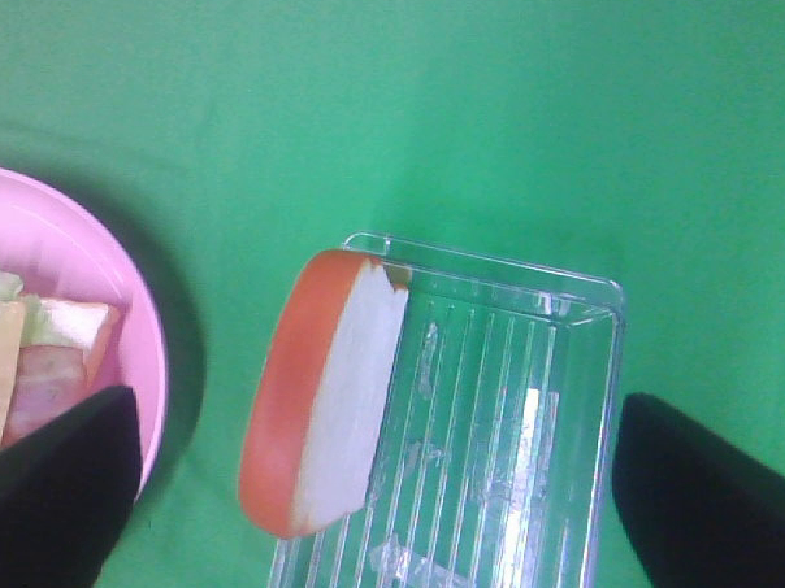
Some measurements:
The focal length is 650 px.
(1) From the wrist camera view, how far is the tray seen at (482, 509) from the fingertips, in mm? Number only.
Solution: 230
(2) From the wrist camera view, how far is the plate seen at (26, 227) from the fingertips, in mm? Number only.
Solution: 275
